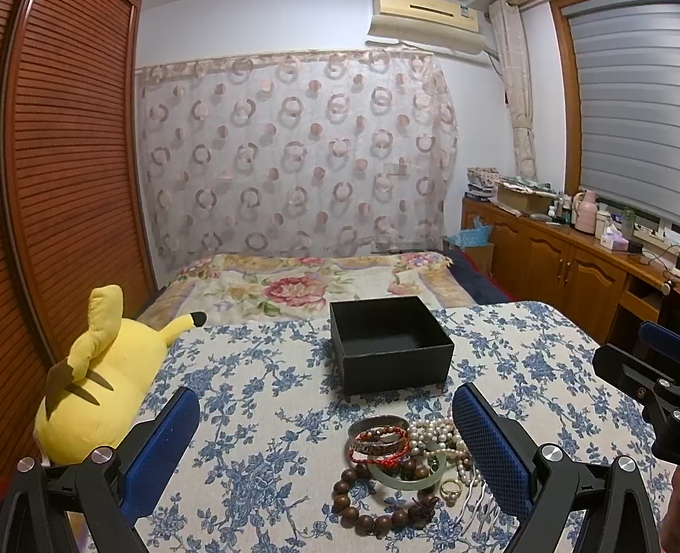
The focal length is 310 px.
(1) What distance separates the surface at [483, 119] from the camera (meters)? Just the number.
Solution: 2.12
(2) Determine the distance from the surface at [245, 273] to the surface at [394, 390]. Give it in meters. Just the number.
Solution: 1.19
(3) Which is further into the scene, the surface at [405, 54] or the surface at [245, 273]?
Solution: surface at [405, 54]
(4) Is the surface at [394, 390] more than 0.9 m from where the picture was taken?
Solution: no
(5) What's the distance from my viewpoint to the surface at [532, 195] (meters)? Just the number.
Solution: 1.61
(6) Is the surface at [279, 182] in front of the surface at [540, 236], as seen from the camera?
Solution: no
